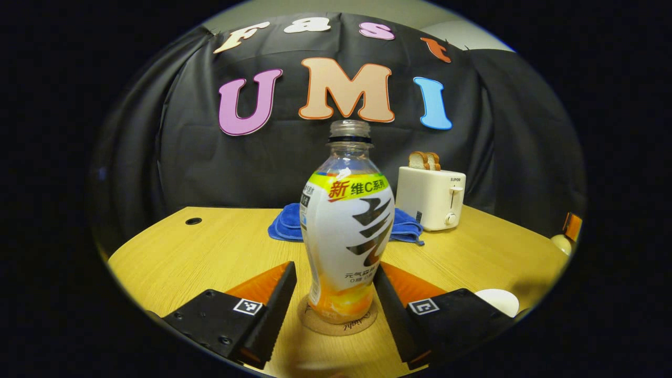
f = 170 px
The blue towel at [286, 226] sits 32.7 cm from the camera.
distance from the toaster at [431, 197] to the worktop at [210, 246] is roughly 46.5 cm
A string stretched from the bottle at [348, 231] to the spot at pixel [312, 310] would measure 12.7 cm.
The estimated depth of the worktop at [210, 246] from the camera is 24.2 cm.
The toaster at [431, 197] is at a depth of 31.9 cm.
From where the picture was taken, the bottle at [348, 231] is about 8.4 cm away.
The distance from the camera to the spot at pixel [407, 192] comes out to 41.3 cm.
The blue towel at [286, 226] lies at a distance from the spot at pixel [407, 292] of about 28.3 cm.
